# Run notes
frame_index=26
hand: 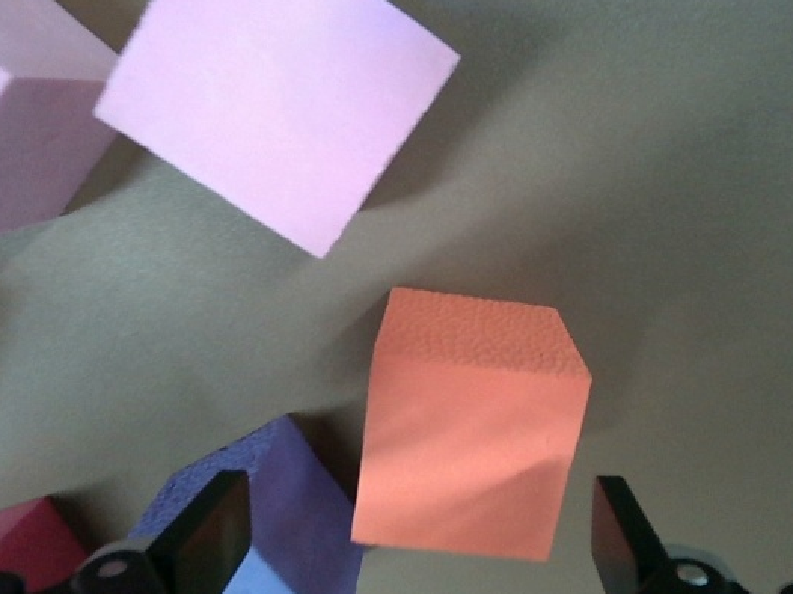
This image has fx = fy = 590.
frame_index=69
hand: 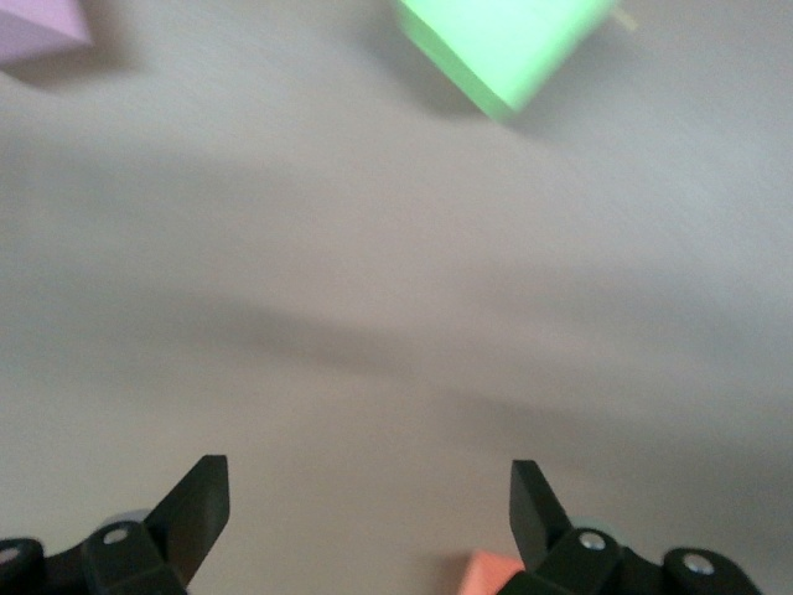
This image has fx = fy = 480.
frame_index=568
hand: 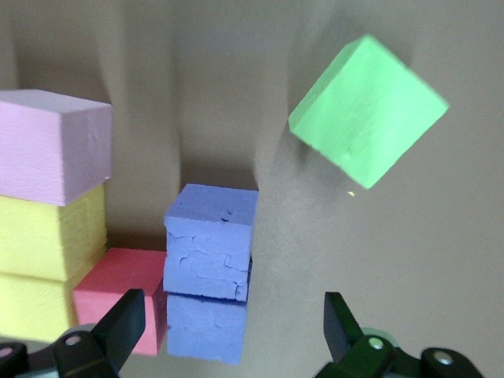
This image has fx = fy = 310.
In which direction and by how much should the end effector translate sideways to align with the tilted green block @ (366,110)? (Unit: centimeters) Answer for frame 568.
7.0 centimetres right.
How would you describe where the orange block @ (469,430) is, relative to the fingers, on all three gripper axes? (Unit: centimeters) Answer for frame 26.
1.3 centimetres right, 2.3 centimetres up, 0.2 centimetres back.
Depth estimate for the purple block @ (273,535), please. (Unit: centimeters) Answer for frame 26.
~18.4 centimetres.
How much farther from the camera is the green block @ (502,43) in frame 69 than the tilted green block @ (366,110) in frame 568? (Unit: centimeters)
2.6 centimetres.
